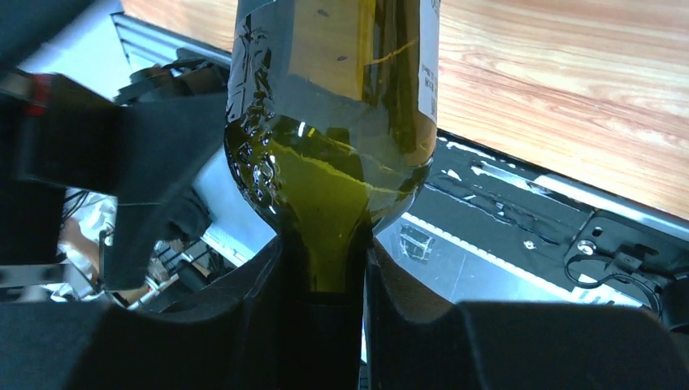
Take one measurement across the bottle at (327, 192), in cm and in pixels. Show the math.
Physical span: about 5.4 cm
Edges: (241, 191), (415, 194)
Span in the image = sqrt((415 - 241)^2 + (194 - 191)^2) = 174 px
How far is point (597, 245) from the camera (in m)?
0.313
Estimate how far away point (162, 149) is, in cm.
18.0
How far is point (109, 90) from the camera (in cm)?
70.6
